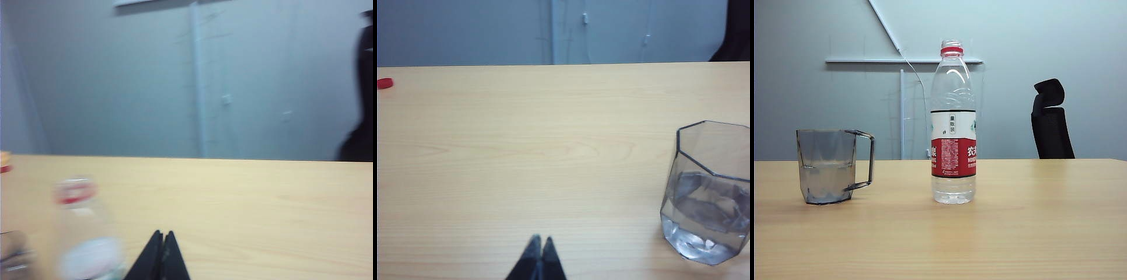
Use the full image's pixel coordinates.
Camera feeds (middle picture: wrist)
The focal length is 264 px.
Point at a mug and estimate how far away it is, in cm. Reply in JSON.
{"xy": [708, 193], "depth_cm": 18.5}
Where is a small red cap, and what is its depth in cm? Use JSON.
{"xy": [384, 82], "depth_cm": 55.9}
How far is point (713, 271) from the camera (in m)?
0.223
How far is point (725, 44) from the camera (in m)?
1.519
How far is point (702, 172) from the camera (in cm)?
17.9
